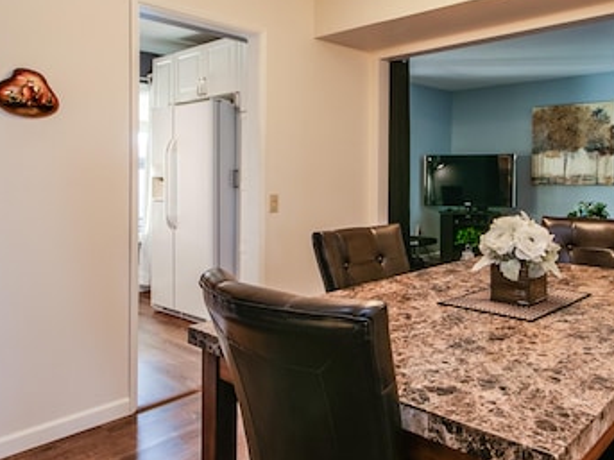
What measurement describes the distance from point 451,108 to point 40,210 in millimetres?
5843

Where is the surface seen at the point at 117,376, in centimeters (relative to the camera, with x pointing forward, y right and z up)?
(275, -91, -70)

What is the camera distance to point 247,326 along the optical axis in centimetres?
93

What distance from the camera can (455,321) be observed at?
1434mm

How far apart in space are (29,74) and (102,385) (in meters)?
1.47

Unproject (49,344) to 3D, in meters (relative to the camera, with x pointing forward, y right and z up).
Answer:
(2.53, -1.13, -0.50)

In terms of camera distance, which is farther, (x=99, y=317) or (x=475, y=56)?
(x=475, y=56)

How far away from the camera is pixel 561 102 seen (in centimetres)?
586

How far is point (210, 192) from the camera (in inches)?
165

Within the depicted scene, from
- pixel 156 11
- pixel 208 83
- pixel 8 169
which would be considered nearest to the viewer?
pixel 8 169

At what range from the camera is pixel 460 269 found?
7.30ft

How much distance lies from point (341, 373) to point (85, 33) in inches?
90.5

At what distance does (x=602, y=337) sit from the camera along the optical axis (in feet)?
4.15

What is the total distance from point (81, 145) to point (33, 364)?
0.98m

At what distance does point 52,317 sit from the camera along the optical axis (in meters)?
2.53

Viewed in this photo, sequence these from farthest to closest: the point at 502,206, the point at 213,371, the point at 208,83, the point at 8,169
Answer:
the point at 502,206 > the point at 208,83 > the point at 8,169 > the point at 213,371

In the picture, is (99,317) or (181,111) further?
(181,111)

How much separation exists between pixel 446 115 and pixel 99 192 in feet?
18.0

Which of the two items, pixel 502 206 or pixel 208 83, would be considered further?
pixel 502 206

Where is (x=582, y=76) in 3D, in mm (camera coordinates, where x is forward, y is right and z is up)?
(5701, 3151, 1753)

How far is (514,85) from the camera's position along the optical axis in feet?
20.8

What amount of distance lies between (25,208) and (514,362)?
6.96 feet

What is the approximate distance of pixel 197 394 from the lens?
3039 mm
